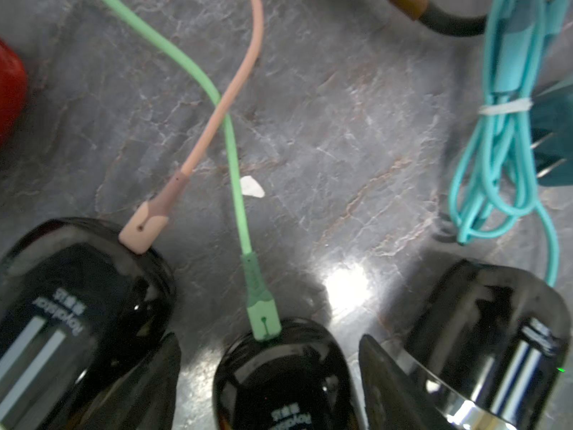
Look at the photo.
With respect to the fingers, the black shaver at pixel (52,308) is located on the left.
